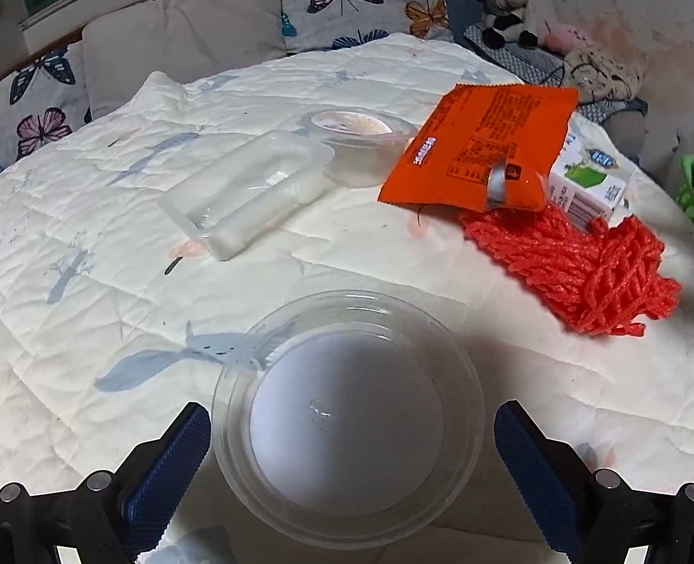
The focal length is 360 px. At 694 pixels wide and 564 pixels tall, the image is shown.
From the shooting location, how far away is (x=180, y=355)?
0.148 m

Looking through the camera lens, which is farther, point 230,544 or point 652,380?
point 652,380

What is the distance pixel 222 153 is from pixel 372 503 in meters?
0.244

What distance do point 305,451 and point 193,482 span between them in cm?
4.6

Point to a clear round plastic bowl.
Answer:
(347,415)

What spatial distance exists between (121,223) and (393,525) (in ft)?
0.769

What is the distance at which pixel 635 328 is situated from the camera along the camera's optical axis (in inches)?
4.49

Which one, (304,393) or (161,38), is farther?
(161,38)

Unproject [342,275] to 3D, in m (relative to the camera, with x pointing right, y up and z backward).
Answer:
(-0.002, 0.003, -0.172)

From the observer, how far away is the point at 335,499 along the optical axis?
0.111m

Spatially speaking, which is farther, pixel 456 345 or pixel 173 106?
pixel 173 106

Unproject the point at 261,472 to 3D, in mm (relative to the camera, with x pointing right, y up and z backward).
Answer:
(-32, -69, -117)

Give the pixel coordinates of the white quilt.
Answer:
(56, 317)

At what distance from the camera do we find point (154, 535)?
0.061 metres

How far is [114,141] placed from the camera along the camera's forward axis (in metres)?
0.288

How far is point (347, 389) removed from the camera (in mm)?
137

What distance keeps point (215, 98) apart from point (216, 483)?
347 mm

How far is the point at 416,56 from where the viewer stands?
383 millimetres

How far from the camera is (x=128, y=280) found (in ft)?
0.582
